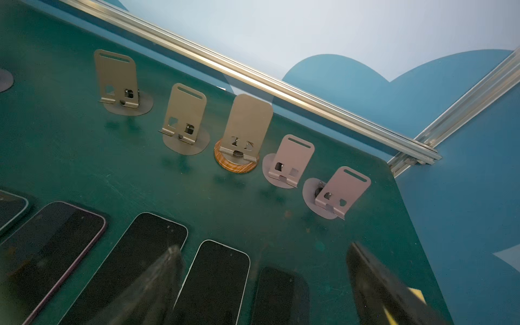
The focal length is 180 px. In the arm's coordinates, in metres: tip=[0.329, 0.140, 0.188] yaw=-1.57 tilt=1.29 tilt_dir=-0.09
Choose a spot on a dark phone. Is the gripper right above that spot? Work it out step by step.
Dark phone: at (282, 291)
Going straight down, the gripper lands at: (213, 309)
Gap right in the picture: about 0.086 m
Gap up in the picture: about 0.019 m
Picture right, in the arm's axes = (cos(yaw), sin(yaw)) = (cos(-1.57), sin(-1.57)) = (0.001, -1.000)
Picture up, in the arm's axes = (-sin(yaw), cos(yaw)) = (1.000, 0.001)
Move = gap right * picture right + gap up * picture up = 0.086 * (0.001, -1.000) + 0.019 * (1.000, 0.001) = (0.019, -0.086) m
New position = tip + move = (0.329, 0.140) + (0.019, -0.086) = (0.348, 0.054) m
Distance to move = sqrt(0.019^2 + (-0.086)^2) = 0.088 m
Lined up (within 0.02 m)? 0.088 >= 0.02, so no
